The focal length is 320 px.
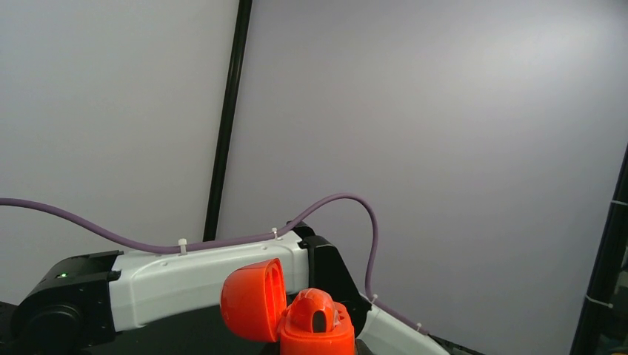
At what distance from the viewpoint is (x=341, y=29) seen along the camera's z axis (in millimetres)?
898

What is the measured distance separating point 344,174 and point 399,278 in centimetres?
31.4

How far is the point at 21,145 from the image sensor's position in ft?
1.920

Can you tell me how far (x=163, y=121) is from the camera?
848 millimetres

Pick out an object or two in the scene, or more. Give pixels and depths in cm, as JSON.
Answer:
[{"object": "case", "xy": [315, 334], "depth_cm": 7.9}]

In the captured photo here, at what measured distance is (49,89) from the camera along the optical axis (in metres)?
0.603

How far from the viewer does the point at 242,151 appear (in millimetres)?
1051

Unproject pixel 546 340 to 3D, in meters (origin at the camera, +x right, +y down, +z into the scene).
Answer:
(0.512, 0.358, 0.709)

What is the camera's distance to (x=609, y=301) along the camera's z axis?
2.127ft

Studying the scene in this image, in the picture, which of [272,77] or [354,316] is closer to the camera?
[354,316]

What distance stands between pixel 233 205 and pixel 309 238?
793mm

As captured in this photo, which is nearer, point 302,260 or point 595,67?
point 302,260

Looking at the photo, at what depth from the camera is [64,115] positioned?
636 millimetres

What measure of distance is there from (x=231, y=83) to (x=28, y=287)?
2.375 ft

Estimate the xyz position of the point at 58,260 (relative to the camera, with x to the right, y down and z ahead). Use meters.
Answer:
(-0.563, 0.175, 0.693)

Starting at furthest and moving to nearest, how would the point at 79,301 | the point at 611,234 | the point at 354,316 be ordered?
the point at 611,234 > the point at 354,316 > the point at 79,301

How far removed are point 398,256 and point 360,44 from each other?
0.578m

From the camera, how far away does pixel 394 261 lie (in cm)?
84.9
